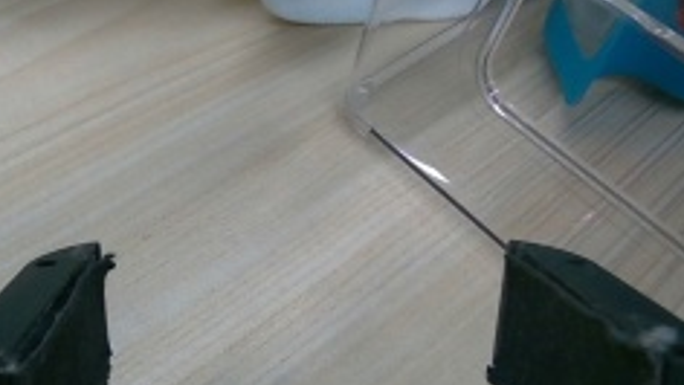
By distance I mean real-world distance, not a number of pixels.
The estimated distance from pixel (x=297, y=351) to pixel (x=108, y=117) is 8.2 centimetres.
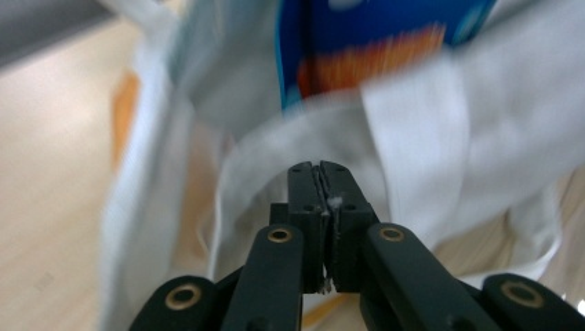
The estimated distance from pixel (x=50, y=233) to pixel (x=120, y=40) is 19.3 centimetres.
